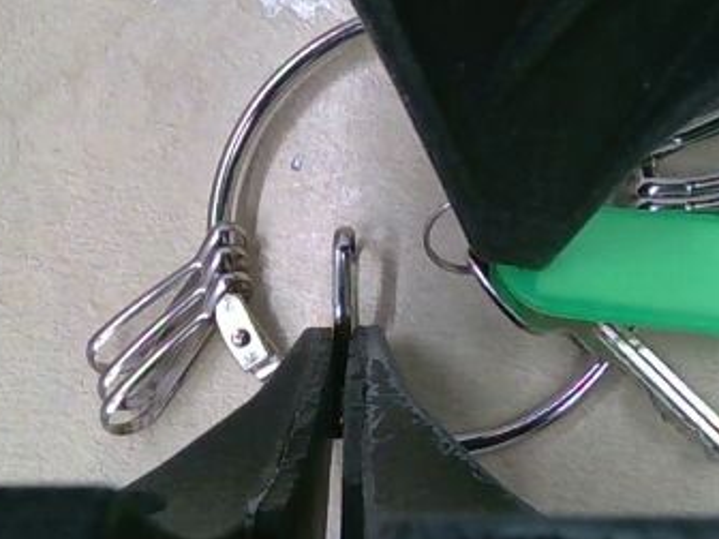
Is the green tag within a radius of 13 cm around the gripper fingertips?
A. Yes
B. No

A

